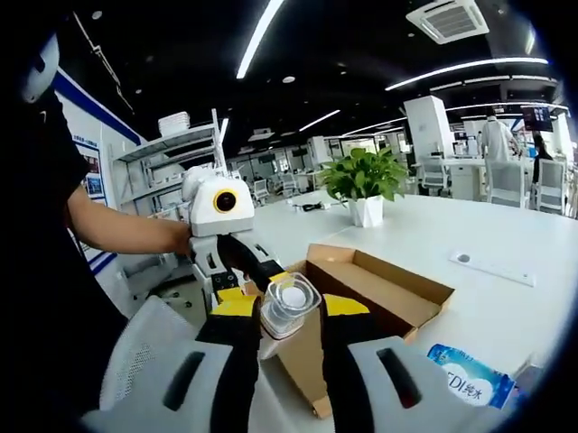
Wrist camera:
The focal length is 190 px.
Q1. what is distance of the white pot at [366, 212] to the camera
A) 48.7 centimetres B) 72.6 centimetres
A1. B

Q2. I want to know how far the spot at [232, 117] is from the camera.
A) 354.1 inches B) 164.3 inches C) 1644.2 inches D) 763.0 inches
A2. B

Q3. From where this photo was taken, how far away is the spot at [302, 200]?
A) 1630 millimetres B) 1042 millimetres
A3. A

